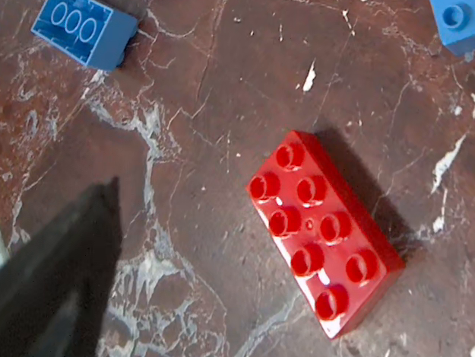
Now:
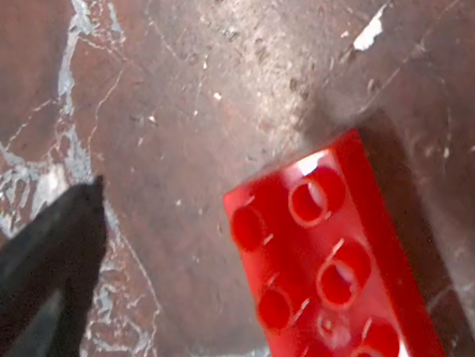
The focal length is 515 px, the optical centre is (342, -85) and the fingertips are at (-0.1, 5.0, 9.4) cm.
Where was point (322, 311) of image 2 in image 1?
[306, 219]
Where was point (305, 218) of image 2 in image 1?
[285, 166]
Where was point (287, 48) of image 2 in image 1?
[270, 108]
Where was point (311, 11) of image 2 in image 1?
[279, 82]
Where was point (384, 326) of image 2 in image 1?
[339, 212]
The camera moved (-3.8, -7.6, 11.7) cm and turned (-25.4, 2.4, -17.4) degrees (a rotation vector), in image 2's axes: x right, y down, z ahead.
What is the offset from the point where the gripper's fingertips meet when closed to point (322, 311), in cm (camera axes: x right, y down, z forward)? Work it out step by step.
Match in image 1: (306, 219)
Lens distortion: small
Without the rotation = (306, 219) rotated by (25.4, -2.4, 17.4) degrees = (244, -58)
Parallax in y = -58 - 311 = -369 px
Pixels from centre = -58 - (-85) = 27 px
Depth = (focal length × move down - pixels from centre × move ahead) / parallax = (515 × (-7.6) - 27 × 11.7) / (-369) = (-3914 - 315.9) / (-369) = -4229.9 / (-369) = 11.5 cm
Right of the camera ≈ -0.4 cm
Down from the camera ≈ 8.3 cm
From the fingertips = (right, down, depth) - fingertips = (-0.4, 8.3, 11.5) - (-0.1, 5.0, 9.4) = (-0.3, 3.3, 2.1) cm
If I closed now, would that point be between the fingertips? no
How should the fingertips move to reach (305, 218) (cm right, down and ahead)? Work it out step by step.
Match in image 1: (285, 166)
Lens distortion: small
Without the rotation = (285, 166) rotated by (25.4, -2.4, 17.4) degrees = (236, -104)
Parallax in y = -104 - 218 = -322 px
Pixels from centre = -104 - (-85) = -19 px
Depth = (focal length × move down - pixels from centre × move ahead) / parallax = (515 × (-7.6) - (-19) × 11.7) / (-322) = (-3914 - (-222.3)) / (-322) = -3691.7 / (-322) = 11.5 cm
Right of the camera ≈ -0.8 cm
Down from the camera ≈ 6.3 cm
From the fingertips = (right, down, depth) - fingertips = (-0.8, 6.3, 11.5) - (-0.1, 5.0, 9.4) = (-0.7, 1.3, 2.1) cm
If I closed now, would that point be between the fingertips? no
